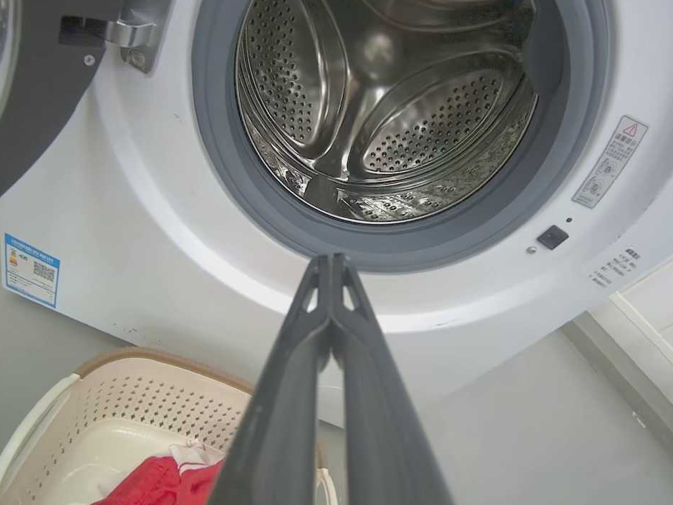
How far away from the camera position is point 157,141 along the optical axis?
33.4 centimetres

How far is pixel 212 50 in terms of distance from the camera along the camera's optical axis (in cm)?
28.2

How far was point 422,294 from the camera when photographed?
0.422 meters

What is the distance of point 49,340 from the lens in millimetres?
485

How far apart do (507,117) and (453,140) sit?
102mm

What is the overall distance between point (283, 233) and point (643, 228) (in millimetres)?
349

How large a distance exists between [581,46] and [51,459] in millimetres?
638

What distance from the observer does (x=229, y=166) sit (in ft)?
1.129

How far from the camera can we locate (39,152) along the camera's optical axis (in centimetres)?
25.4

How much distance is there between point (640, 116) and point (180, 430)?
24.40 inches

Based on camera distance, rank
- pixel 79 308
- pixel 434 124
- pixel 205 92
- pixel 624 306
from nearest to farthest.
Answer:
pixel 205 92 < pixel 79 308 < pixel 434 124 < pixel 624 306

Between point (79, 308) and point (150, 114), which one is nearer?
point (150, 114)

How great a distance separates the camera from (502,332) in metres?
0.422

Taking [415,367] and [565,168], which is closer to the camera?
[565,168]

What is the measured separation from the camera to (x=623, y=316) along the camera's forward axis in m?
1.635

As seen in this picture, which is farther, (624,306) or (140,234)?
(624,306)

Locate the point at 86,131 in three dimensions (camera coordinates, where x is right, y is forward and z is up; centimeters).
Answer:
(-22.8, 31.4, 11.0)

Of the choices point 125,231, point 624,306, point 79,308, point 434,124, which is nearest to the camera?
point 125,231

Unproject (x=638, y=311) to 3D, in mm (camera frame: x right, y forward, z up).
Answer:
(1400, 1603, -277)

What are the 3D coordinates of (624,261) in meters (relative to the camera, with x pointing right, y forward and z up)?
(0.284, 0.343, -0.009)

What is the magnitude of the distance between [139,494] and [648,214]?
22.62 inches

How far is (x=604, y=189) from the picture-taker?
321 mm

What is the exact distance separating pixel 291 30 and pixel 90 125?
425mm
